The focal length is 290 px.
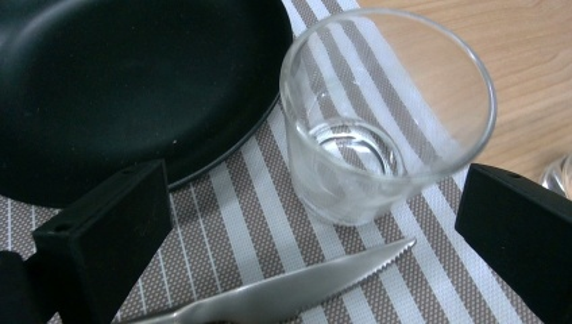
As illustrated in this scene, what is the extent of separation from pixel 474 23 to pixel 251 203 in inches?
8.69

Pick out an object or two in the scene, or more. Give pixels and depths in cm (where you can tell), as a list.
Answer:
- black plate (123, 88): 19.7 cm
- serrated table knife (297, 286): 14.8 cm
- striped placemat (248, 203): 16.9 cm
- clear empty glass (378, 135)

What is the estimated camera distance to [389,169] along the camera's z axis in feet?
0.583

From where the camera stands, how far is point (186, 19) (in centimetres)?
22.1

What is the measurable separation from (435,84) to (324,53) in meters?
0.050

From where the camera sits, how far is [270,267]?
0.155 metres

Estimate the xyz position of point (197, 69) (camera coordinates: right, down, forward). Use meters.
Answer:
(-0.061, -0.064, 0.202)

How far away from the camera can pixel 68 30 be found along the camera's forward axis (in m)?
0.216

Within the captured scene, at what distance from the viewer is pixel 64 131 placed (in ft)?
0.595

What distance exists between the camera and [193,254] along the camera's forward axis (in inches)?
6.23

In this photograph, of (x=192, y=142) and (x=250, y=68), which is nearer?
(x=192, y=142)

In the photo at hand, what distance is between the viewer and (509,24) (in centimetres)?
22.6

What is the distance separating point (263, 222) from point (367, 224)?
0.058m

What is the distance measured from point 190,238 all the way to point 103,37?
0.167m

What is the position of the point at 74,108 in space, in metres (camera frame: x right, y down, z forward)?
(-0.138, -0.035, 0.189)

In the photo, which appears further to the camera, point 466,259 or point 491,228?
point 466,259

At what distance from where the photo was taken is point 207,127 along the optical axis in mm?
178

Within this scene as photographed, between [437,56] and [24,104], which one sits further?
[24,104]
